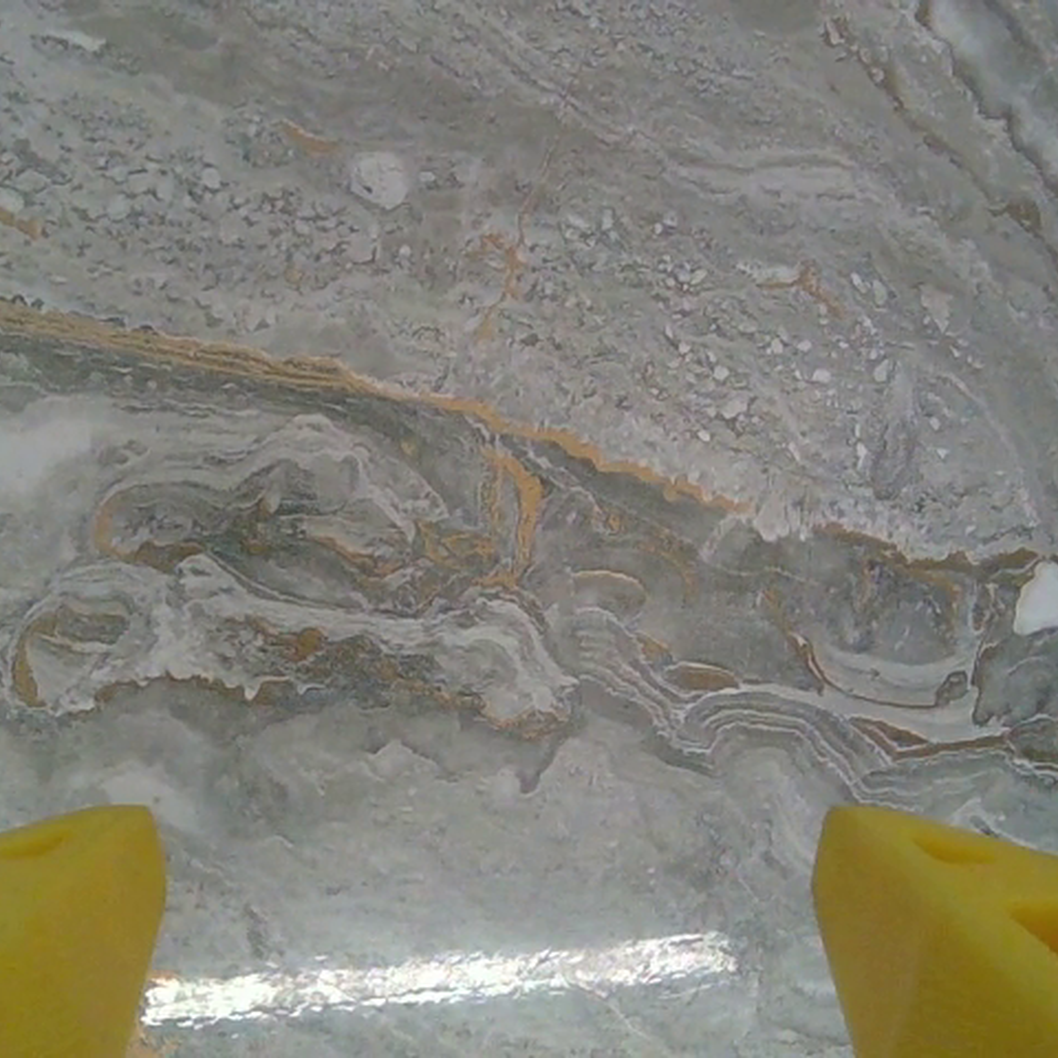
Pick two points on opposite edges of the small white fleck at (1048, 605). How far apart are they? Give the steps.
Physical size ≈ 1.6 cm
Edges: (1047, 630), (1050, 562)
Size in pixels = √((1050 − 1047)² + (630 − 562)²) = 68 px
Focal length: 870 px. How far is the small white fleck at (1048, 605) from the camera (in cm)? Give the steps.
Distance from the camera = focal length × physical size ÷ size in pixels = 870 × 1.6 ÷ 68 = 20.5 cm
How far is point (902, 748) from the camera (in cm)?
19.3
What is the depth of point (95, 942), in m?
0.078
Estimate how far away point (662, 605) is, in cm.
17.4
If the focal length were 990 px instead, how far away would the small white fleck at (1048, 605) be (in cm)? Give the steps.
Distance from the camera = focal length × physical size ÷ size in pixels = 990 × 1.6 ÷ 68 = 23.3 cm
